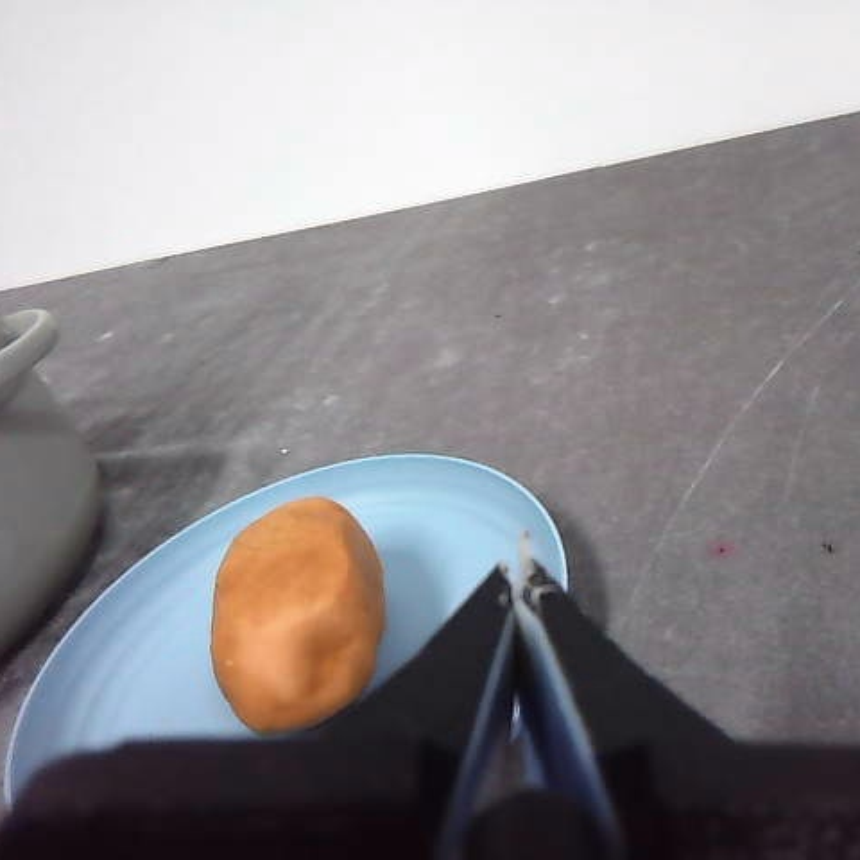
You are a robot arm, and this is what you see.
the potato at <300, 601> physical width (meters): 0.054
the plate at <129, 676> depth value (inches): 12.3
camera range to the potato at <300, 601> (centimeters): 25.2
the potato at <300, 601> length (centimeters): 8.0
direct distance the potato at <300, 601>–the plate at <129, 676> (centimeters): 10.9
